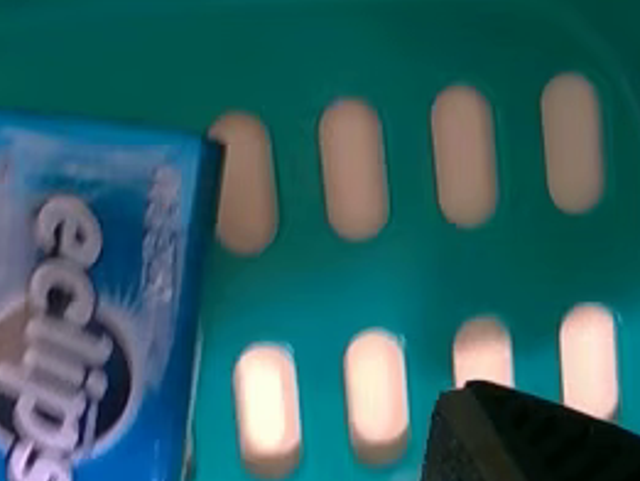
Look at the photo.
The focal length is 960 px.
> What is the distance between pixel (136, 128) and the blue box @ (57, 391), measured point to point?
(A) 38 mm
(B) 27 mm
(A) 38 mm
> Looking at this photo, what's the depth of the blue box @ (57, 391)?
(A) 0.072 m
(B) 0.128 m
(B) 0.128 m
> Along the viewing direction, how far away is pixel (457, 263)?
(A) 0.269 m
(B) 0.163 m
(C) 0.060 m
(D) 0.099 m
(B) 0.163 m
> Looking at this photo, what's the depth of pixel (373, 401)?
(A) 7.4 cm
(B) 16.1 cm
(B) 16.1 cm
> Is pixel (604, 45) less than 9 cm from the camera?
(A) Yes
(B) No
(B) No
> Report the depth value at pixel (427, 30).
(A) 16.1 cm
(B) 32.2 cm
(A) 16.1 cm
